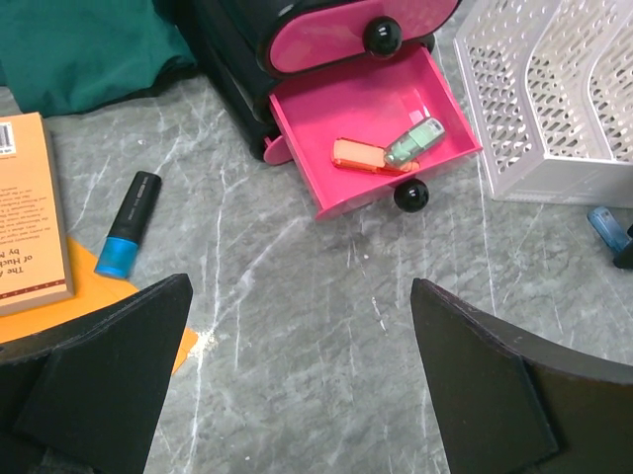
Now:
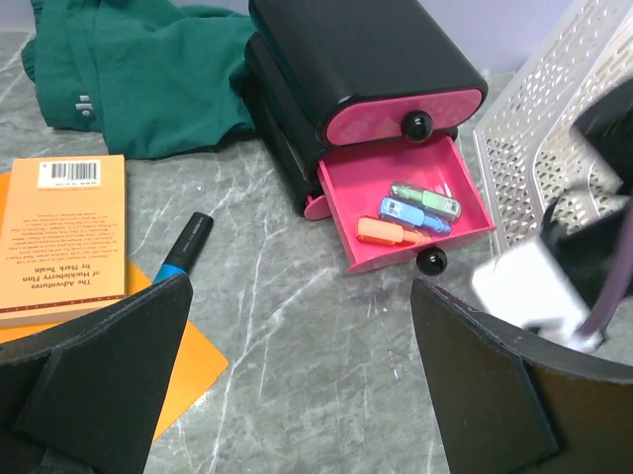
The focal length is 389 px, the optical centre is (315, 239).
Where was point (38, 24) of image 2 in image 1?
out of view
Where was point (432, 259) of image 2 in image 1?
[412, 193]
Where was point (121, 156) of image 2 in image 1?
[36, 114]
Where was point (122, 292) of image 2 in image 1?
[62, 277]
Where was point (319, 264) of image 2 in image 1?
[289, 214]
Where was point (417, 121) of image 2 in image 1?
[382, 31]
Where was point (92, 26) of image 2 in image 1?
out of view
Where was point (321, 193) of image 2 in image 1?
[279, 132]
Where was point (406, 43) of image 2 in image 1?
out of view
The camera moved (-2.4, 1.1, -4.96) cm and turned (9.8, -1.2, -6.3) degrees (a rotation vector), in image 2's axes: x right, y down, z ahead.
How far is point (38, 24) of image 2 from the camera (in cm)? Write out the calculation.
Match in image 1: out of view, so can't triangulate
Estimated depth ≈ 44.0 cm
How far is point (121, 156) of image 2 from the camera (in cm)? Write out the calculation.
Match in image 1: (36, 114)
Lens distortion: small
With the camera's turn undone = (36, 114) rotated by (-9.8, 1.2, 6.3) degrees = (71, 158)
Parallax in x = 71 - 121 = -50 px
Pixels from centre = 71 - 315 = -244 px
Depth = (focal length * move right - pixels from centre * move ahead) / parallax = (389 * (-2.4) - (-244) * (-4.96)) / (-50) = (-933.6 - 1210.24) / (-50) = -2143.84 / (-50) = 42.9 cm
